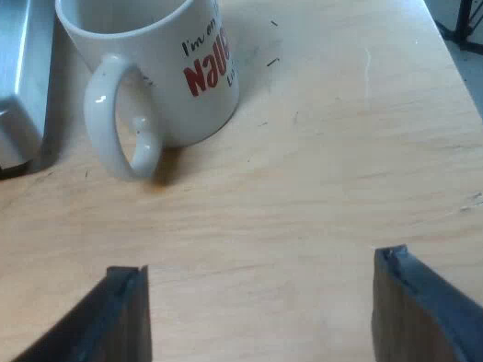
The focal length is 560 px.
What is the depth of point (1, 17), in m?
0.365
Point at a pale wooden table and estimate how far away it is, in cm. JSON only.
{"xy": [331, 172], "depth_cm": 32.2}
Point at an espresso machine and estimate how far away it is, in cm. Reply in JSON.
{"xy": [8, 80], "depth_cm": 33.4}
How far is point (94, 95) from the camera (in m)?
0.277
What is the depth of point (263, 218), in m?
0.313
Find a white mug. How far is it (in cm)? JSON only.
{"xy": [152, 52], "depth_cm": 28.5}
